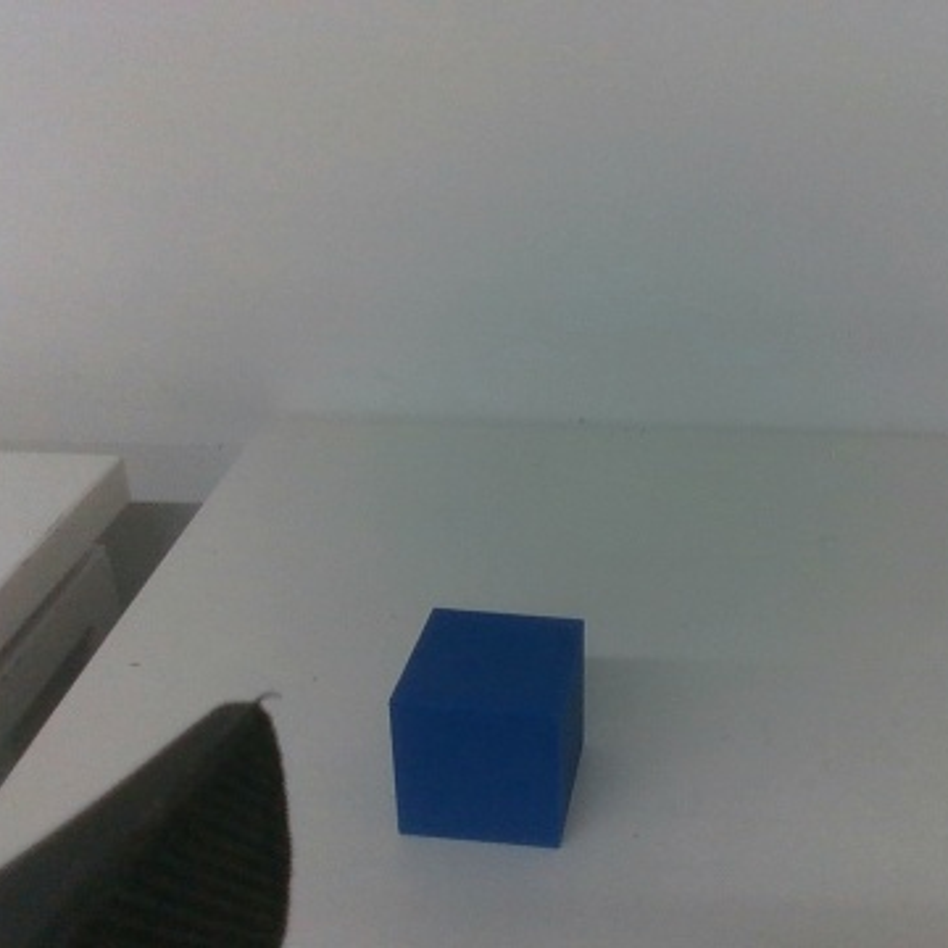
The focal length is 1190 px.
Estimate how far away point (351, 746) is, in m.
0.406
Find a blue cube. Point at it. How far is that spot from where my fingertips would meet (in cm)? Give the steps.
Where the fingertips would meet: pixel (658, 766), depth ≈ 11.9 cm
Blue cube: pixel (488, 725), depth ≈ 34.2 cm
Forward = object depth − fingertip depth = 34.2 − 11.9 = 22.3 cm
Right of the fingertips ≈ -4.2 cm
Down from the fingertips ≈ 4.2 cm
Distance = √(forward² + right² + down²) = √(22.3² + (-4.2)² + 4.2²) = 23.1 cm
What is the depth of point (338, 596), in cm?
49.1
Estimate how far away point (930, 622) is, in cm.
47.9
